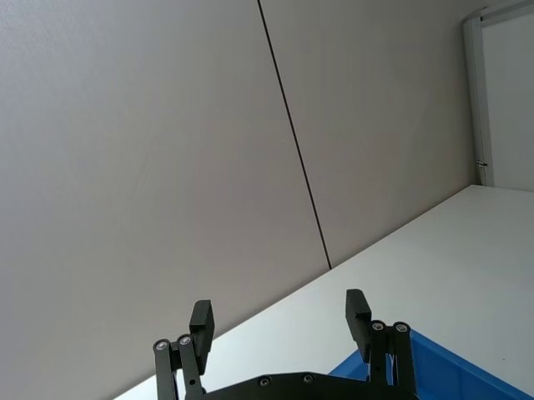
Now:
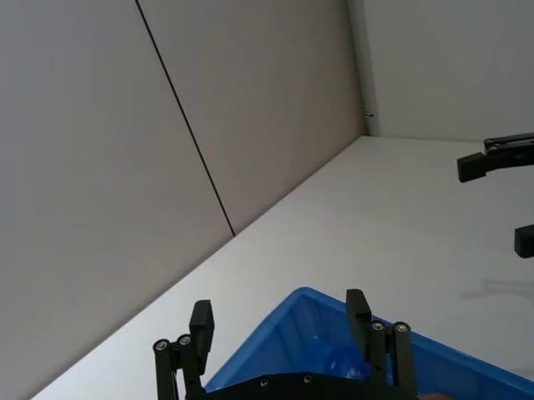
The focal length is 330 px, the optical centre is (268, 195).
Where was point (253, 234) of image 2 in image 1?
[348, 269]
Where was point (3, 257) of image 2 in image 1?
[149, 255]
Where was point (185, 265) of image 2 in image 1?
[282, 288]
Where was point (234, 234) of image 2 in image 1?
[330, 267]
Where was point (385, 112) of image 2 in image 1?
[501, 162]
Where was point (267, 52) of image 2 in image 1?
[379, 100]
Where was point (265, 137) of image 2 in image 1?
[370, 178]
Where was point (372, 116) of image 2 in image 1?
[485, 165]
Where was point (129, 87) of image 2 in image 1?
[258, 127]
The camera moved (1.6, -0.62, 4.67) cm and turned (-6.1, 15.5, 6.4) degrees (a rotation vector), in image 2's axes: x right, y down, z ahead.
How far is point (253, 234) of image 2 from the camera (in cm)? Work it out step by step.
Match in image 1: (348, 269)
Lens distortion: small
With the camera's turn undone = (348, 269) rotated by (6.1, -15.5, -6.4) degrees = (262, 227)
Parallax in x = 262 - 253 = 9 px, too small to triangulate
Depth ≈ 56.0 cm
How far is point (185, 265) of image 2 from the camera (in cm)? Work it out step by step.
Match in image 1: (282, 288)
Lens distortion: small
With the camera's turn undone = (282, 288) rotated by (6.1, -15.5, -6.4) degrees = (201, 255)
Parallax in x = 201 - 185 = 16 px
Pixels from centre = 201 - 268 = -67 px
Depth = (focal length * move right - pixels from centre * move ahead) / parallax = (330 * 1.6 - (-67) * 4.67) / 16 = (528 - (-312.89)) / 16 = 840.89 / 16 = 52.6 cm
